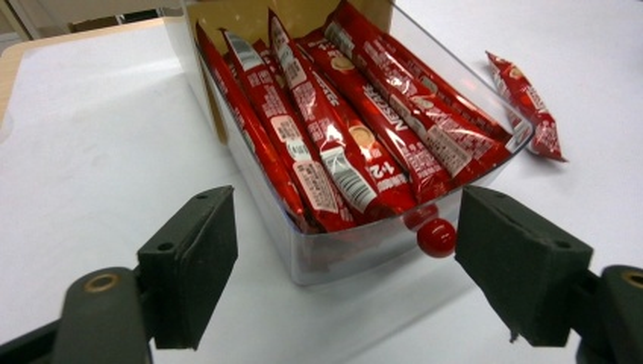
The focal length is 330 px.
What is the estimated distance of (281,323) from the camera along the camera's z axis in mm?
150

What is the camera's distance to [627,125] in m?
0.246

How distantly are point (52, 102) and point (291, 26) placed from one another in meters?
0.223

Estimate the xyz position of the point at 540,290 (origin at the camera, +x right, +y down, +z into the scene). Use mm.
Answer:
(44, 22, 66)

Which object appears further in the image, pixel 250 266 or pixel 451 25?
pixel 451 25

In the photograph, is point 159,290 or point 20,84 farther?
point 20,84

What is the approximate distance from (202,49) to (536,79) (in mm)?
283

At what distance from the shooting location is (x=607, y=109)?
261 mm

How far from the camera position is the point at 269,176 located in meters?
0.132

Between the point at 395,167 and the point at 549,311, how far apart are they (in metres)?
0.107

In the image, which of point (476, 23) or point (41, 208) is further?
point (476, 23)

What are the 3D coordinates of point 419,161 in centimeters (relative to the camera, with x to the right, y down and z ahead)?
(4.8, -1.0, 16.3)

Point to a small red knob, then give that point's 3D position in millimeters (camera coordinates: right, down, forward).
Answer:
(435,235), at (49, 23, 140)

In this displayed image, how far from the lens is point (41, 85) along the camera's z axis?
302 millimetres

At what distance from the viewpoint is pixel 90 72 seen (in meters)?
0.319

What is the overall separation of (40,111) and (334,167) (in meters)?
0.279

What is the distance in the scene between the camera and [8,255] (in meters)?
0.178

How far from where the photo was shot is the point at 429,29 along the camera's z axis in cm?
37.4
